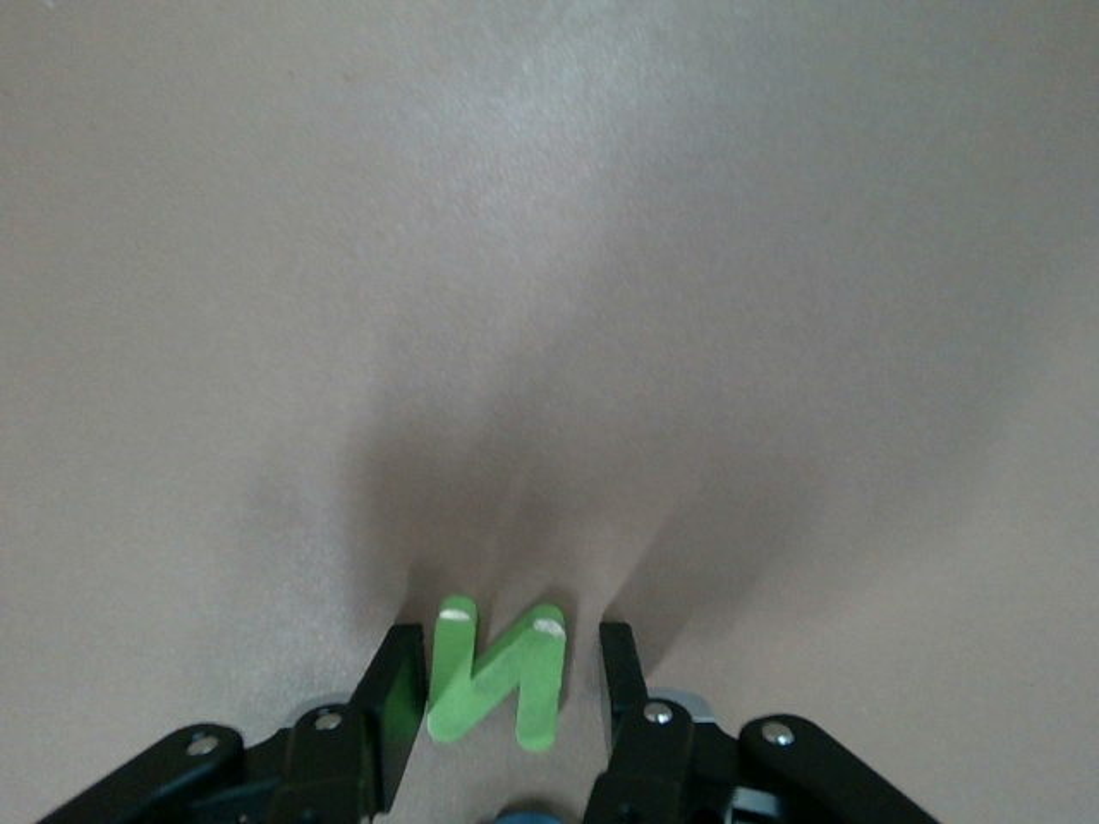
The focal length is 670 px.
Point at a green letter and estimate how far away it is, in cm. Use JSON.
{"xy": [524, 660], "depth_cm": 15.2}
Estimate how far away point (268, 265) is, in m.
0.147
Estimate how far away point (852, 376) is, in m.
0.150
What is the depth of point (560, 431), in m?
0.152
